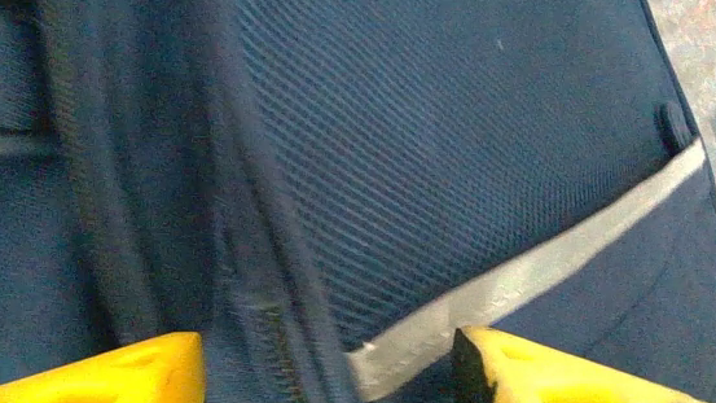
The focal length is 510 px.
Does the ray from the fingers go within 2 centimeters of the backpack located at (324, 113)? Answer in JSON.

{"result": false}

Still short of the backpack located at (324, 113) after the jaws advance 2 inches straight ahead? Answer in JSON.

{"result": false}

